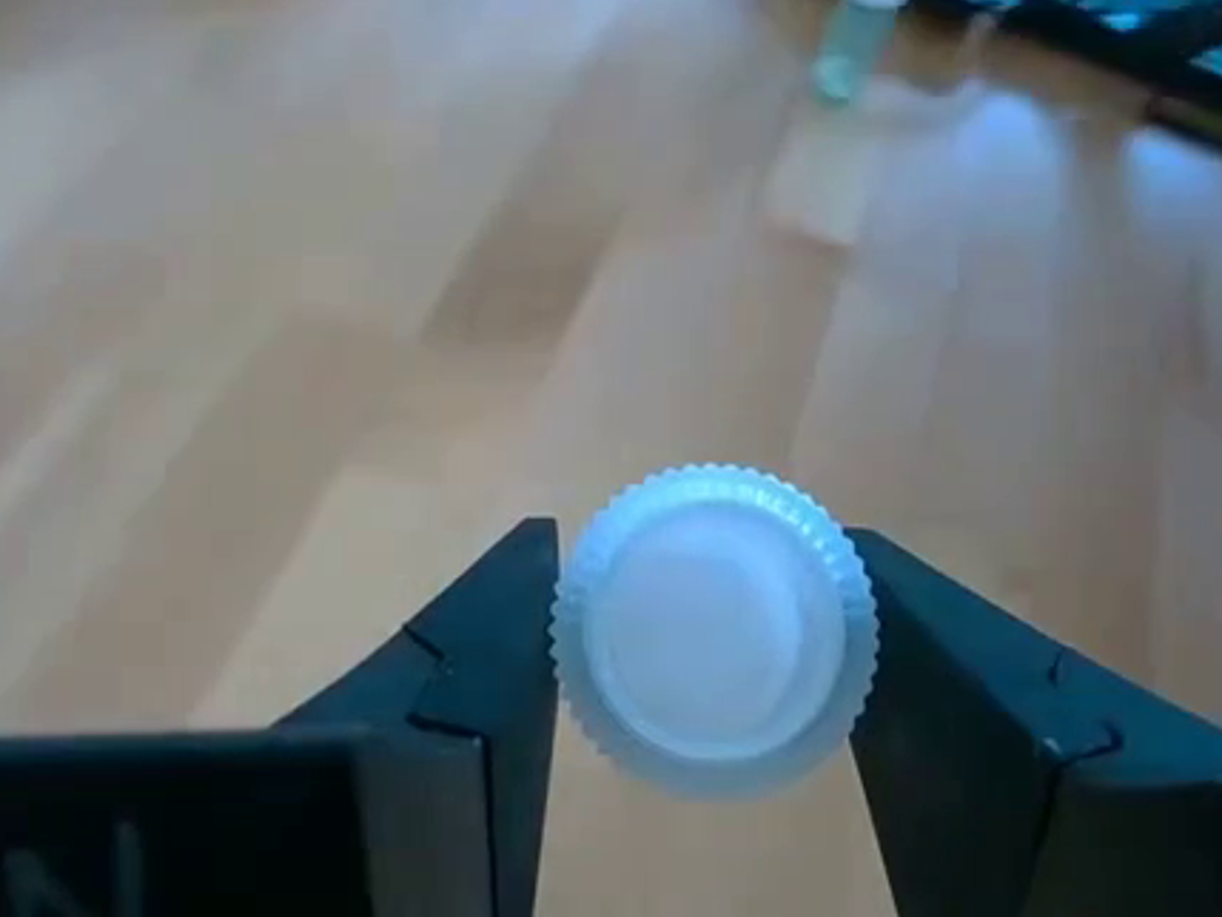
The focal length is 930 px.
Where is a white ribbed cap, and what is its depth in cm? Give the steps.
Position in the image: (713, 639)
Edges: (714, 465), (714, 793)
Size in the image = 793 − 465 = 328 px
Physical size ≈ 3.2 cm
Distance from the camera = focal length × physical size ÷ size in the image = 930 × 3.2 ÷ 328 = 9.1 cm
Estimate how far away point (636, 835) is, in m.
0.263
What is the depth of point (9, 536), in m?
0.276
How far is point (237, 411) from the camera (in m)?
0.307
